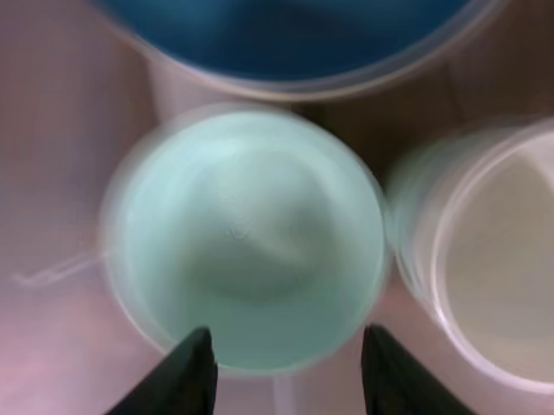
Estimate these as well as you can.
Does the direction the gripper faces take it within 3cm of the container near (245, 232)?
no
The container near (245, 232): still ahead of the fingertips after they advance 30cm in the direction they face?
no
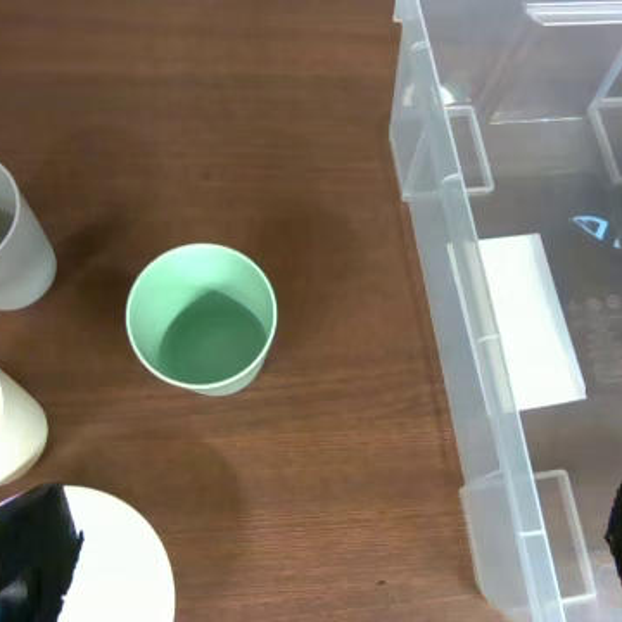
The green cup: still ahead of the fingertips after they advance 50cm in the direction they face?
no
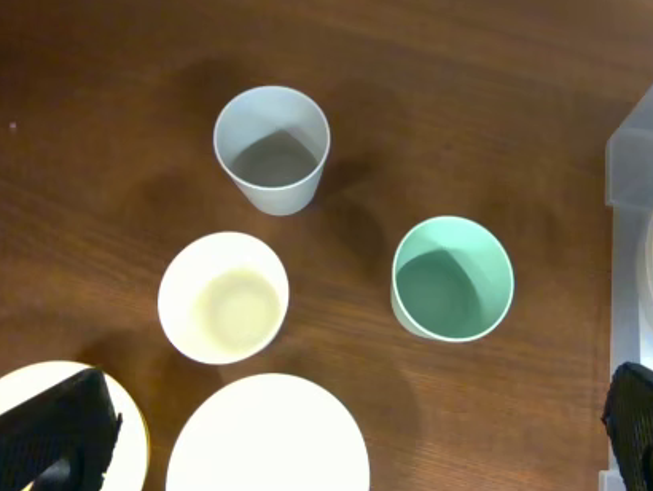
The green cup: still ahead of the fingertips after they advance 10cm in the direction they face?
yes
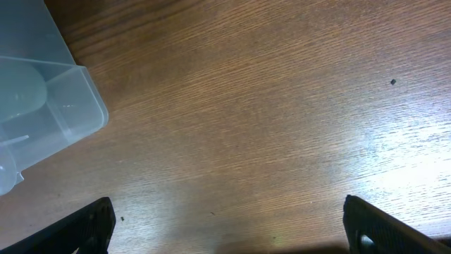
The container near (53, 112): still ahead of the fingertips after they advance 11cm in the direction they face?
yes
